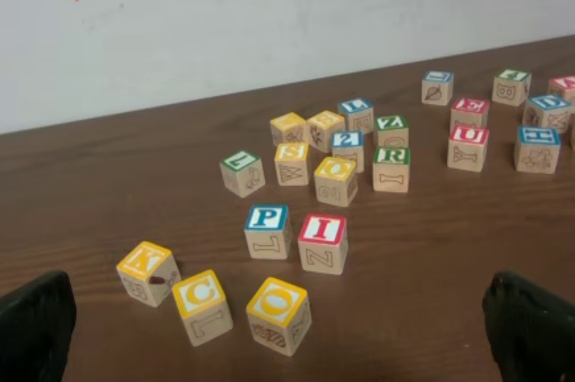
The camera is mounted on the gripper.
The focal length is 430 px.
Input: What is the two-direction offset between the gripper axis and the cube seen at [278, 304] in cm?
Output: Right: 0.3cm and down: 13.1cm
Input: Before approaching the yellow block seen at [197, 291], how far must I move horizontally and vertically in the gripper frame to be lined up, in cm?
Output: Left: 5.0cm and down: 13.7cm
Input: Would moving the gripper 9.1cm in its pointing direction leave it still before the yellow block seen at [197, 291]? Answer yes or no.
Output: Yes
